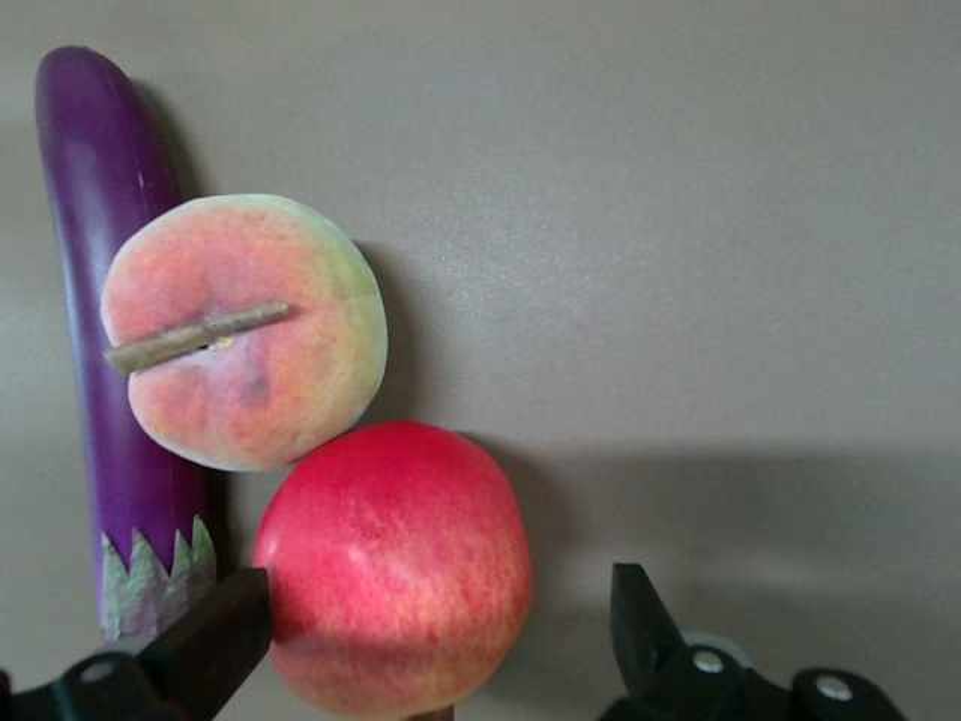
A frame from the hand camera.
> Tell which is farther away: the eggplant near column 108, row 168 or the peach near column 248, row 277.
eggplant
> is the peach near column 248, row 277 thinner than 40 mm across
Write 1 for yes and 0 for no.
0
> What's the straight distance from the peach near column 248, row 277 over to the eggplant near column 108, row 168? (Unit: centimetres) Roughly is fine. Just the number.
9
